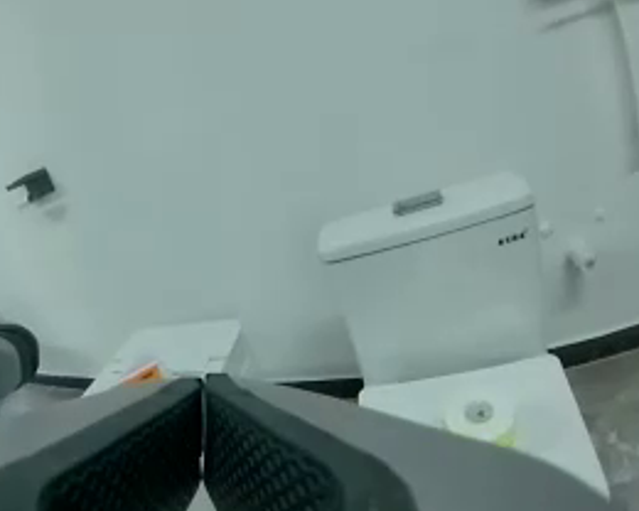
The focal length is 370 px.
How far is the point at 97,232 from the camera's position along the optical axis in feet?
3.841

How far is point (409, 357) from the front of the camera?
0.735 m

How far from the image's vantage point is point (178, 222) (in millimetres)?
1090

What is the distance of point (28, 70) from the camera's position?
0.898m

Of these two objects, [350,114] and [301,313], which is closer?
[350,114]

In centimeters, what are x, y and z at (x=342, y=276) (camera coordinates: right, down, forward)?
(4.1, 3.6, 66.8)

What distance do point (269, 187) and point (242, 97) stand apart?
255mm

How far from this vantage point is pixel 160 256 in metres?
1.167

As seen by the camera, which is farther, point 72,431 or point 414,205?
point 414,205

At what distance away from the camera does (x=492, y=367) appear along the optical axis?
71.9cm

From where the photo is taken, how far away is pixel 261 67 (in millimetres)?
834

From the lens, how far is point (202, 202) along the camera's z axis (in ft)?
3.416

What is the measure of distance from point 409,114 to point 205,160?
1.803ft

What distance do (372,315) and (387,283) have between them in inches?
2.90

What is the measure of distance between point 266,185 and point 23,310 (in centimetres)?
152.2

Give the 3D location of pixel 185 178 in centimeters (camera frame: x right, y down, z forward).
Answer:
(-38.3, -22.2, 101.2)

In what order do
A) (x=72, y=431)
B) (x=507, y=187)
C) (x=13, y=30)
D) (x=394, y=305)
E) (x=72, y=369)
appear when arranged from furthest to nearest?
(x=72, y=369)
(x=13, y=30)
(x=394, y=305)
(x=507, y=187)
(x=72, y=431)

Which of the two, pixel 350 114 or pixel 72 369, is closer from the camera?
pixel 350 114

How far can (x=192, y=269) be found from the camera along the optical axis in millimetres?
1169

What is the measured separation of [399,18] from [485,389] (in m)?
0.730

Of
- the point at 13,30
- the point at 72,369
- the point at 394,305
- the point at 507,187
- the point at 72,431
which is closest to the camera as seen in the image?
the point at 72,431

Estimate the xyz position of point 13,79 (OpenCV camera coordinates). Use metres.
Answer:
(-1.065, -0.616, 0.920)

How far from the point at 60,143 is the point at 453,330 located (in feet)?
4.161
